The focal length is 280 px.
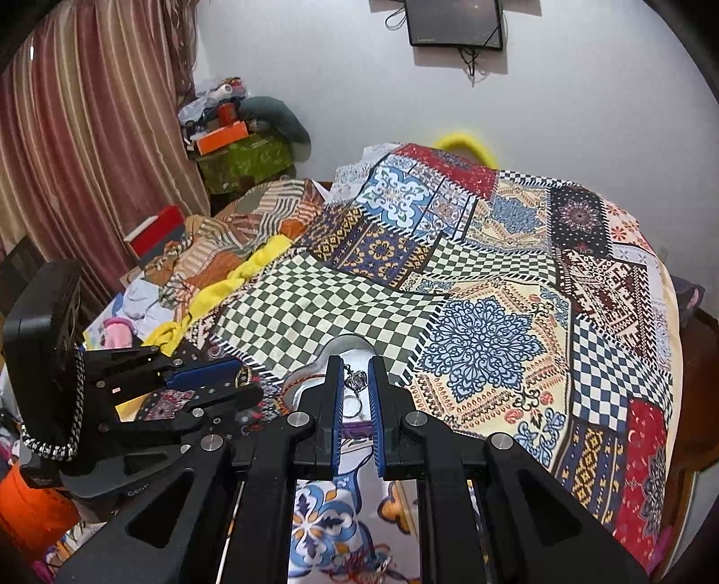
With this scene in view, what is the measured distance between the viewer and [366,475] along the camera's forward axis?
0.589 ft

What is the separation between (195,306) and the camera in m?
0.46

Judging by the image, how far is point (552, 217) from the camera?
1.578 feet

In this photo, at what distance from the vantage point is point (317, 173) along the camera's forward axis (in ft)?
5.44

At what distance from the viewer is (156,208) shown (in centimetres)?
140.4

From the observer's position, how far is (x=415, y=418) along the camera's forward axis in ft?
0.26

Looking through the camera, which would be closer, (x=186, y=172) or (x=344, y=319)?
(x=344, y=319)

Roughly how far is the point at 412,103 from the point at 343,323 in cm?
123.4

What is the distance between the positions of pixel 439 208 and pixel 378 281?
21.4 cm

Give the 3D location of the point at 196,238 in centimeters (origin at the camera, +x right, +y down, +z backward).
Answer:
(-54.2, -20.7, -85.6)

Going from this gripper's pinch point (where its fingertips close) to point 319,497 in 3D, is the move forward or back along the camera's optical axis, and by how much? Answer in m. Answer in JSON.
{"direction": "forward", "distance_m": 0.038}

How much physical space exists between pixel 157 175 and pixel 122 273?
2.136 ft

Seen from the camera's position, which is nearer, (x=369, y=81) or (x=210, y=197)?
(x=369, y=81)

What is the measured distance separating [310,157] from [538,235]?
4.918 feet

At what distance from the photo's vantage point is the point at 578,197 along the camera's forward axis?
0.45m

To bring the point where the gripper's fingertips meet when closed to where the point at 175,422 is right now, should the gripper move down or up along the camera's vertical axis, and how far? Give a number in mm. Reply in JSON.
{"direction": "down", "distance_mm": 34}

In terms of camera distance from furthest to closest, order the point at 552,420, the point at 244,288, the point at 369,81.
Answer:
the point at 369,81 → the point at 244,288 → the point at 552,420

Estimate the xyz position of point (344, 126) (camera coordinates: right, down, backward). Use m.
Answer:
(-0.029, -0.940, -1.324)

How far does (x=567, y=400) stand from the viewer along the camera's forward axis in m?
0.19

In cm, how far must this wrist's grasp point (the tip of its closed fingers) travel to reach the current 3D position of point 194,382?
11.8

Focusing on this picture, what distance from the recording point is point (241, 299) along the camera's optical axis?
0.38m

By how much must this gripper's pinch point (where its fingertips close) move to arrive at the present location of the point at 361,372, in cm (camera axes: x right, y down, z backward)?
(1.0, 3.5, -12.9)

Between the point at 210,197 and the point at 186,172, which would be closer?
the point at 186,172

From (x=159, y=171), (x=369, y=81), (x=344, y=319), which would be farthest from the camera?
(x=159, y=171)

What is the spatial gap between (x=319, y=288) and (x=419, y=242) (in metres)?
0.20

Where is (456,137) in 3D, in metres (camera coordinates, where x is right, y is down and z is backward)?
(0.497, -0.747, -1.073)

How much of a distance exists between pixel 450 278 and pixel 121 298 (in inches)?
40.33
